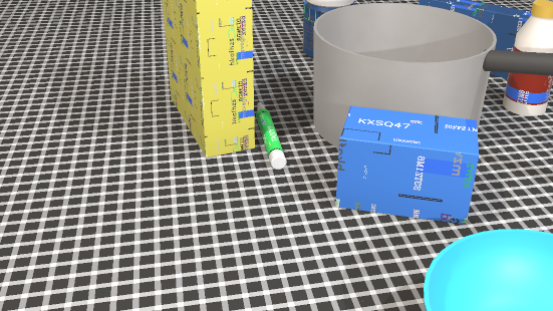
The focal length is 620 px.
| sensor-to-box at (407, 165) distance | 53.9 centimeters |
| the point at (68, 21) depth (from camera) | 103.6 centimeters |
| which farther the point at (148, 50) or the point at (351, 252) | the point at (148, 50) |
